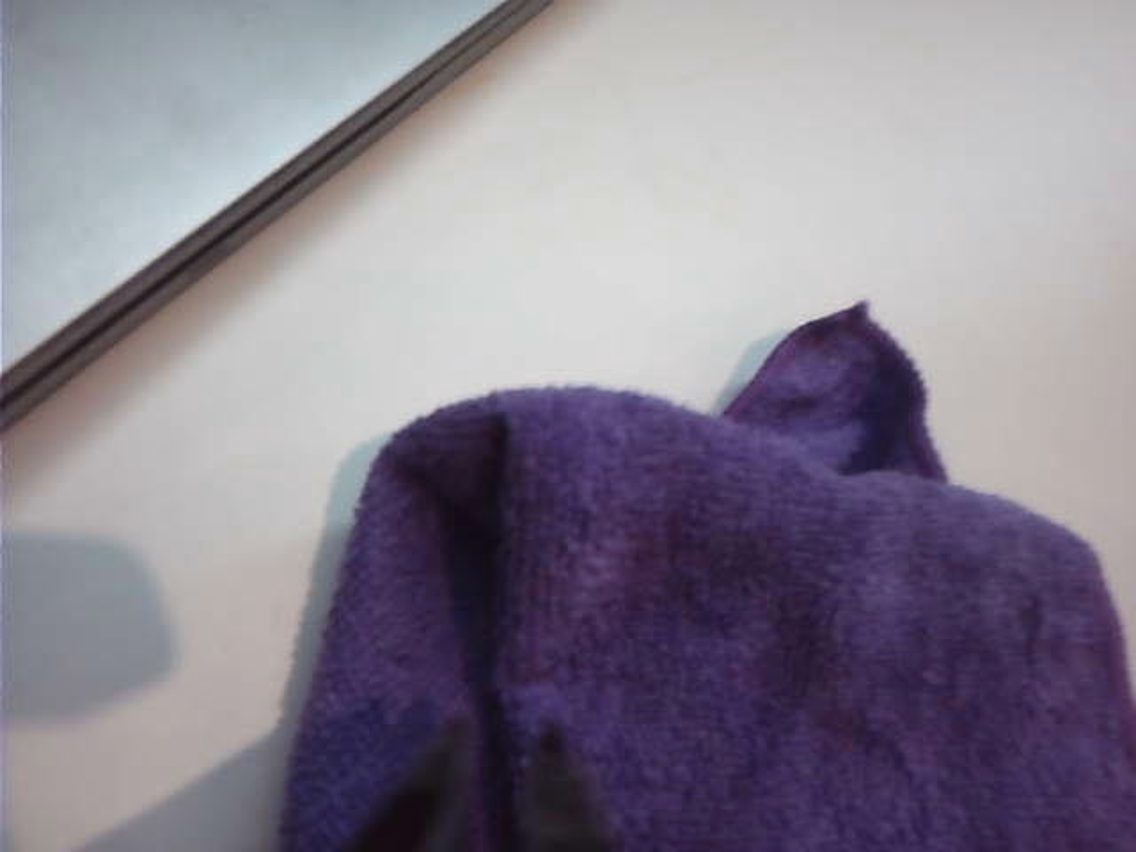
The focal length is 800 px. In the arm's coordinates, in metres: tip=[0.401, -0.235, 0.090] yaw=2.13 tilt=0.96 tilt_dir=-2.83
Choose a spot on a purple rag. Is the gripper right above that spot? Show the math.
Purple rag: pixel (787, 639)
Spot straight below the gripper: (423, 758)
Offset right in the picture: about 0.060 m
Offset up in the picture: about 0.021 m
Picture right, in the arm's axes = (cos(yaw), sin(yaw)) = (cos(2.13), sin(2.13)) = (-0.531, 0.848)
Picture up, in the arm's axes = (-sin(yaw), cos(yaw)) = (-0.848, -0.531)
Move = offset right * picture right + offset up * picture up = 0.060 * (-0.531, 0.848) + 0.021 * (-0.848, -0.531) = (-0.050, 0.040) m
Target = tip + move = (0.401, -0.235) + (-0.050, 0.040) = (0.351, -0.195) m
Distance to move = sqrt((-0.050)^2 + 0.040^2) = 0.064 m
Lined up (within 0.02 m)? 0.064 >= 0.02, so no
